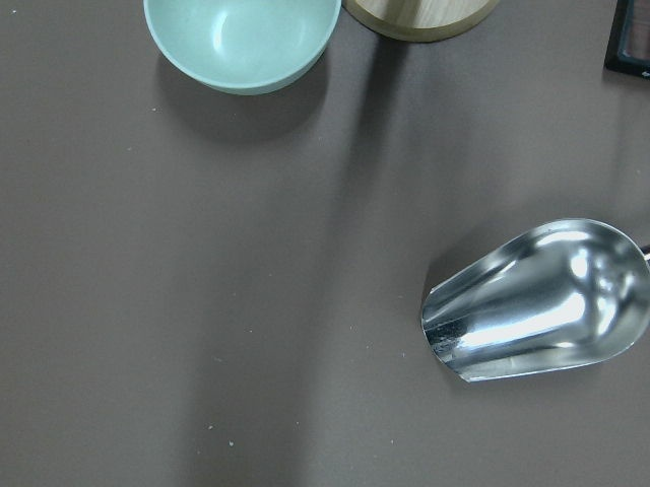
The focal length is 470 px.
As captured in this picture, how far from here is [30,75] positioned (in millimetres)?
375

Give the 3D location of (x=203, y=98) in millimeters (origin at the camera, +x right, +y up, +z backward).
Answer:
(-96, 113, -369)

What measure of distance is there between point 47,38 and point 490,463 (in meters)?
0.47

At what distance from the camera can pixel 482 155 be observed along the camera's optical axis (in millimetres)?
359

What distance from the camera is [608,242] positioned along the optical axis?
31.5 centimetres

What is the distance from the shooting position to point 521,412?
341mm

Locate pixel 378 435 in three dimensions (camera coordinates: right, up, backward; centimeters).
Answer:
(3.8, -14.2, -34.3)

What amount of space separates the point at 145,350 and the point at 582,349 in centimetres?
31.4

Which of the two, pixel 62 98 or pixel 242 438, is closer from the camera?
pixel 242 438

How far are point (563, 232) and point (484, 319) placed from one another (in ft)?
0.26

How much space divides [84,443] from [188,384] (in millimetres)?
89

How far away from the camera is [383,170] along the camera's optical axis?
360 mm

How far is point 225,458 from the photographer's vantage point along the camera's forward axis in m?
0.34

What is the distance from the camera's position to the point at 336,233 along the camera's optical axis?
357 millimetres

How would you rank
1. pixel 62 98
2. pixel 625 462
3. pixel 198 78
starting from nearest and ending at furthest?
pixel 198 78, pixel 625 462, pixel 62 98

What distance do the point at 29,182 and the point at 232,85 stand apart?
0.612 feet

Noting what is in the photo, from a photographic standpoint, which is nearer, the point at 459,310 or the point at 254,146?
the point at 459,310

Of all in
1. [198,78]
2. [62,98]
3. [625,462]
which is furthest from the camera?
[62,98]

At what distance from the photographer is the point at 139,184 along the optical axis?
36.4 centimetres

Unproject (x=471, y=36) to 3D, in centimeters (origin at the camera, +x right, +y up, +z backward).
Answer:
(11.4, 16.2, -36.8)

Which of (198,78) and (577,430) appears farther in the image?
(577,430)

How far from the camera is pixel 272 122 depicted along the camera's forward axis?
1.200 feet

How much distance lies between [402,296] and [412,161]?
103mm
